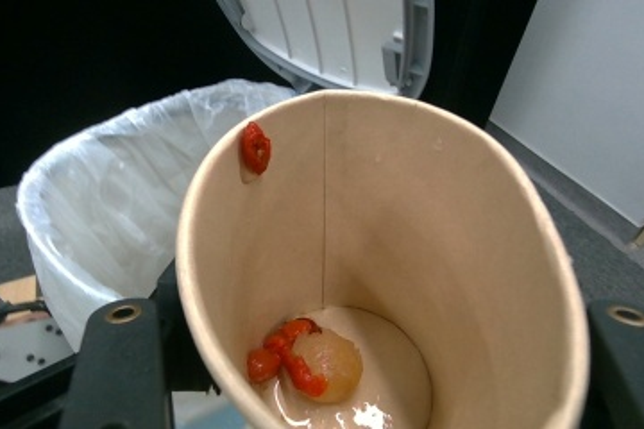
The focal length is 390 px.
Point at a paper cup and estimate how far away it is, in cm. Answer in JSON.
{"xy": [389, 227], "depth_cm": 13.7}
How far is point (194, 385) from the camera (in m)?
0.07
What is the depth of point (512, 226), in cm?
8.3
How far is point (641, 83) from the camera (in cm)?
115.7
